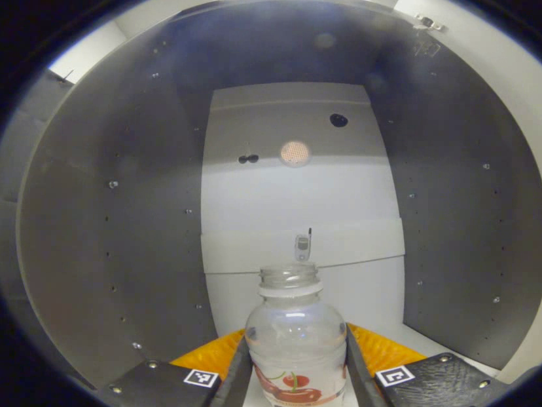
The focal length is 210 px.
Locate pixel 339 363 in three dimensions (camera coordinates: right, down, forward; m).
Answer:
(0.036, 0.104, 0.081)

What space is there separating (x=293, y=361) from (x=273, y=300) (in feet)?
0.14

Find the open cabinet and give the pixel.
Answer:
(135, 207)

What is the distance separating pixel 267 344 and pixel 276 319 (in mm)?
17

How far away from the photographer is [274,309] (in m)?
0.10

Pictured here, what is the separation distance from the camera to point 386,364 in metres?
0.06

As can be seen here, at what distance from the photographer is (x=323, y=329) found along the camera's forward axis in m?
0.09

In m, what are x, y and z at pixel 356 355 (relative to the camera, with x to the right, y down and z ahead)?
(0.043, 0.092, 0.076)

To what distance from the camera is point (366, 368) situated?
61 mm

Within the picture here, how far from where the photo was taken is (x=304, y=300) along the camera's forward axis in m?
0.10

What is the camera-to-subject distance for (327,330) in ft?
0.29

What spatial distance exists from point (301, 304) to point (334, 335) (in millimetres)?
29

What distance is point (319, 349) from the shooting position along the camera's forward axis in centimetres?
8.1

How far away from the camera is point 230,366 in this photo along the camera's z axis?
7.7 centimetres
